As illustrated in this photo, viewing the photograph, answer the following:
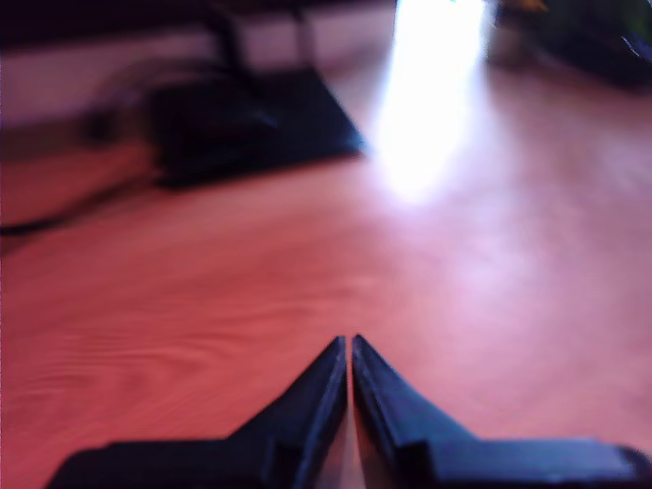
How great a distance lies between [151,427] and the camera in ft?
0.771

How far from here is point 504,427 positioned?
0.232 m

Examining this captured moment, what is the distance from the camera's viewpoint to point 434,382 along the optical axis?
25.1cm

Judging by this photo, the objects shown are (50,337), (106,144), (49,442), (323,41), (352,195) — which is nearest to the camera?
(49,442)

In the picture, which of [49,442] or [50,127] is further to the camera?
[50,127]

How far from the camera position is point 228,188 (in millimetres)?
382

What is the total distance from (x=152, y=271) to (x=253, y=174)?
0.415ft

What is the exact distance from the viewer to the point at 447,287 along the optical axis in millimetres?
299

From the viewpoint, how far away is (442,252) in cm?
32.3

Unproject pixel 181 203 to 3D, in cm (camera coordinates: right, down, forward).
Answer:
(-11.3, -3.3, 36.9)

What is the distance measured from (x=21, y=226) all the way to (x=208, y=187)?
0.460ft

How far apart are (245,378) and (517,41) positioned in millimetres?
523

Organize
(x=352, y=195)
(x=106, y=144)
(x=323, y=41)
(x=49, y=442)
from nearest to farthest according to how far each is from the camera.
1. (x=49, y=442)
2. (x=352, y=195)
3. (x=106, y=144)
4. (x=323, y=41)

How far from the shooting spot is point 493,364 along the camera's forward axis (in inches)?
10.16

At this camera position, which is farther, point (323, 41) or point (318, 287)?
point (323, 41)

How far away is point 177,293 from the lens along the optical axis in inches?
11.77

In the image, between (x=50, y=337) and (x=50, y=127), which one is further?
(x=50, y=127)

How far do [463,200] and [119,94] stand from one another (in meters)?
0.377

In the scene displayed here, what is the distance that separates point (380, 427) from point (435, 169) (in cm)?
33.8

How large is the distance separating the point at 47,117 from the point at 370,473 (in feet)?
1.706

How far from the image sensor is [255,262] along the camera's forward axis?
0.319 meters

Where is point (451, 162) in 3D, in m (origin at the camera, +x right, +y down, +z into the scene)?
(0.110, -0.072, 0.403)

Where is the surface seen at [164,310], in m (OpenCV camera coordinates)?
(-0.100, 0.041, 0.289)
